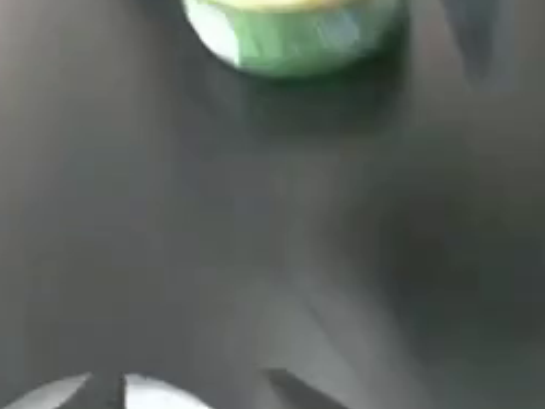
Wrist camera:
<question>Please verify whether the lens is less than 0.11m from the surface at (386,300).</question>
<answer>No.</answer>
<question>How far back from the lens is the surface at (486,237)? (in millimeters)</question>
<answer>Around 214mm.</answer>
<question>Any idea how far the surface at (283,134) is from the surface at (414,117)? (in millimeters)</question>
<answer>I'd say 41mm.</answer>
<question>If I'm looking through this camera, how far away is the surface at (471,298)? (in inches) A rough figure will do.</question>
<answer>Maybe 8in.</answer>
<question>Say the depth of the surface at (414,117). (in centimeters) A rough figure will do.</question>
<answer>It's roughly 24cm from the lens.</answer>
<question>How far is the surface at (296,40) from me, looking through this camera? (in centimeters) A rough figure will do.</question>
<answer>25cm.</answer>
